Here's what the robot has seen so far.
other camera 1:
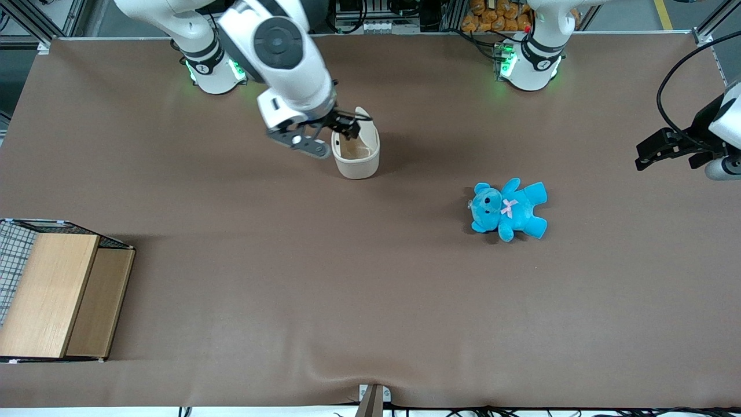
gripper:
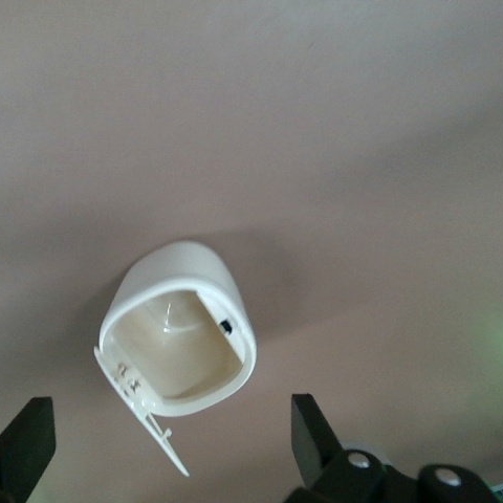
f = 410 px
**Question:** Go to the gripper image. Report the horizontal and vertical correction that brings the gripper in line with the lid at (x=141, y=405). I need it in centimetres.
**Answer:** 4.7 left / 11.4 down

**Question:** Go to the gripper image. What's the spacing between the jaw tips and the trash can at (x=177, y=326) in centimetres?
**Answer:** 29.5

